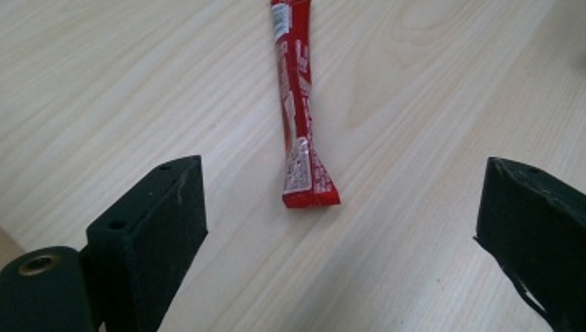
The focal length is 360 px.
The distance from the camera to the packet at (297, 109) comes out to 18.5 cm.
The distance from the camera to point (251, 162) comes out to 18.5 cm.
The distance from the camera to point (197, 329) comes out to 15.1 cm.
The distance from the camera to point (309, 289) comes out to 15.8 cm.
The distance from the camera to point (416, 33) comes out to 23.0 cm.
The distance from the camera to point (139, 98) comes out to 20.2 cm.
